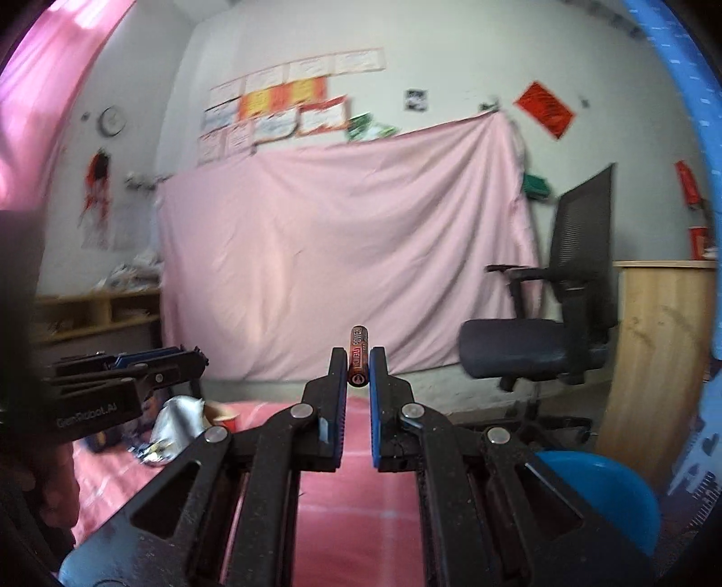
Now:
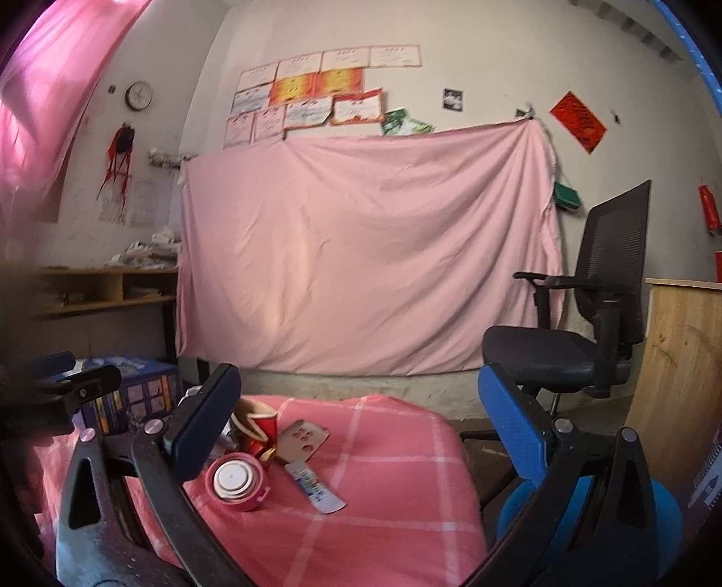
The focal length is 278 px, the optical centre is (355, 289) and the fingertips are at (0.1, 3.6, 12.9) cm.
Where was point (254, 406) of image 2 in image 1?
[219, 410]
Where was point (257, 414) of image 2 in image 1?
[221, 417]
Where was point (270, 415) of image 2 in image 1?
[231, 417]
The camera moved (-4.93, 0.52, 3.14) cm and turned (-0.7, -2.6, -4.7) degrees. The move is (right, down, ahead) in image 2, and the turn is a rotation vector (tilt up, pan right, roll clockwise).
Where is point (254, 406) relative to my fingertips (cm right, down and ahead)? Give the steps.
Match in image 1: (219, 410)
Lens distortion: too large to triangulate
Estimated depth ≈ 23.2 cm
Right of the camera ≈ -9.5 cm
Down from the camera ≈ 11.0 cm
Offset = (right, down, depth) - fingertips = (-9.5, 11.0, 23.2) - (0.1, 3.6, 12.9) = (-9.6, 7.4, 10.3) cm
Would closing now pinch that exact spot? no
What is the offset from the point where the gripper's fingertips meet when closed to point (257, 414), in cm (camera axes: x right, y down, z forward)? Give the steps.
Match in image 1: (221, 417)
Lens distortion: too large to triangulate
Estimated depth ≈ 22.5 cm
Right of the camera ≈ -9.0 cm
Down from the camera ≈ 11.5 cm
Offset = (right, down, depth) - fingertips = (-9.0, 11.5, 22.5) - (0.1, 3.6, 12.9) = (-9.1, 7.9, 9.6) cm
Would closing now pinch that exact spot? no
